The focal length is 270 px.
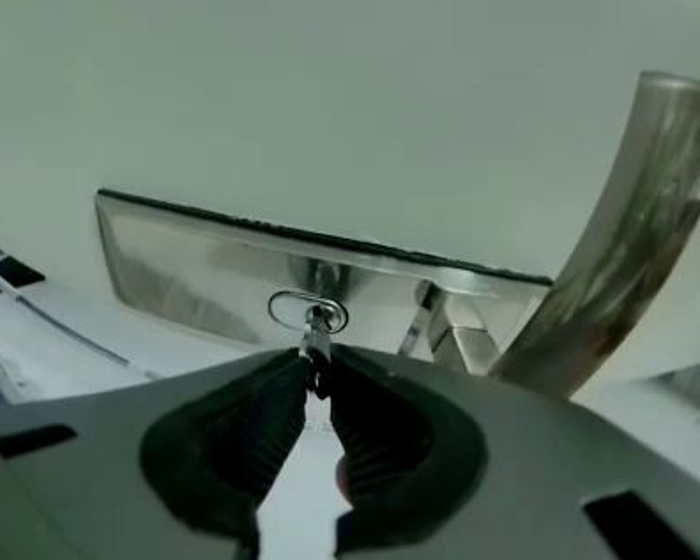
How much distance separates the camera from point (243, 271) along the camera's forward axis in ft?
0.445

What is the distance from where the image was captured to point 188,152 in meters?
0.102

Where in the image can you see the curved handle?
(637, 214)

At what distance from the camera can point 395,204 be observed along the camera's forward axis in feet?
0.397

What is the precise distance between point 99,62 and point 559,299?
306mm

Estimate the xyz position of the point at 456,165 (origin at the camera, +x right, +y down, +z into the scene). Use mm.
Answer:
(50, -50, 110)

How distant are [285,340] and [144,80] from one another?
163 millimetres

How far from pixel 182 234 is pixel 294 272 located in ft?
0.208

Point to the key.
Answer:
(315, 343)

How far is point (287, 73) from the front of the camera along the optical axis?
8.4cm

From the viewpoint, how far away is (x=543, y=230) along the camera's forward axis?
13.2 cm

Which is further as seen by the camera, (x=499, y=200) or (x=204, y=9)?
(x=499, y=200)

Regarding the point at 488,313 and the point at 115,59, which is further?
the point at 488,313

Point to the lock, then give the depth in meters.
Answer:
(306,310), 0.154 meters

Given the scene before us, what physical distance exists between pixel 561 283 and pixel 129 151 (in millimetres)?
266

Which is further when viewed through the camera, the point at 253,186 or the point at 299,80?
the point at 253,186

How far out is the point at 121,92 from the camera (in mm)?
80

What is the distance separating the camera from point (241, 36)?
73 mm

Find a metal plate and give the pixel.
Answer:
(177,258)

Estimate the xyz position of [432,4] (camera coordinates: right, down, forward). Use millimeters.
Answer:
(37, -104, 69)

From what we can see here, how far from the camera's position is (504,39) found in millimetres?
76
